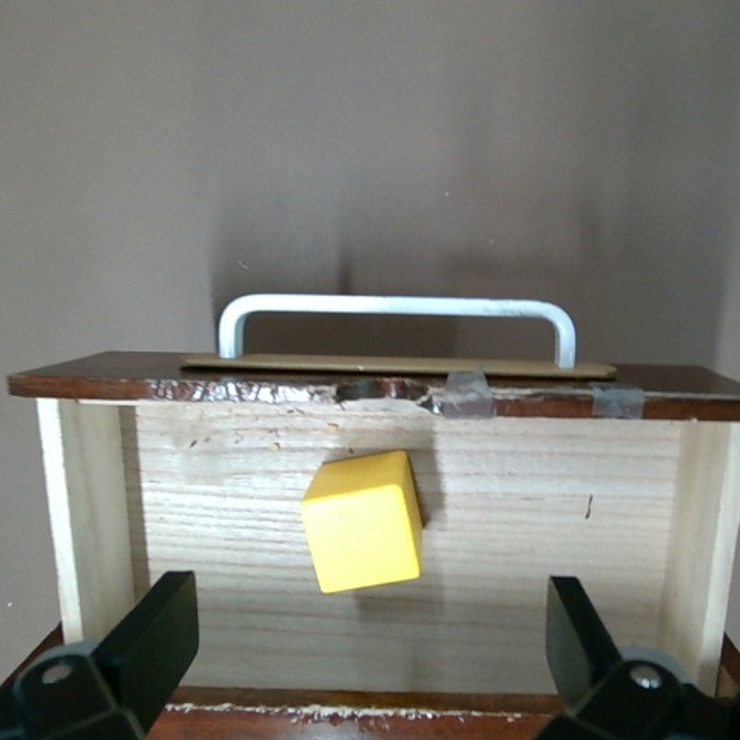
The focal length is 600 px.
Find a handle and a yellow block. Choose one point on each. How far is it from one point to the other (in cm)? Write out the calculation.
Handle: pixel (244, 307), depth ~ 27.8 cm
Yellow block: pixel (363, 528), depth ~ 27.9 cm
Gap across the image ~ 11.7 cm
Depth gap = 27.9 - 27.8 = 0.1 cm
Straight-line distance = sqrt(gap across the image**2 + depth gap**2) = sqrt(11.7**2 + 0.1**2) = 11.7 cm
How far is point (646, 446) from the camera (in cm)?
31.7
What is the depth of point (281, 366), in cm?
27.5
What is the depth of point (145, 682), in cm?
12.1
